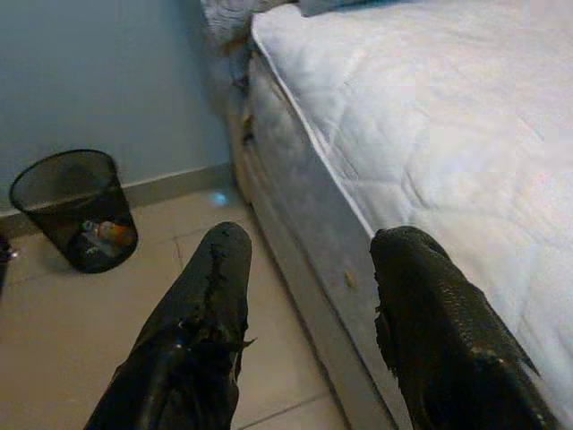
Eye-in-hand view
farther from camera (pixel 431,59 vs pixel 418,28): pixel 418,28
farther from lens, pixel 295,218 or pixel 471,299: pixel 295,218
larger camera distance pixel 325,139 or pixel 249,206: pixel 249,206
3D dist pixel 471,299 to pixel 346,37: 0.638 m
pixel 346,37 distance from lens: 0.617 m
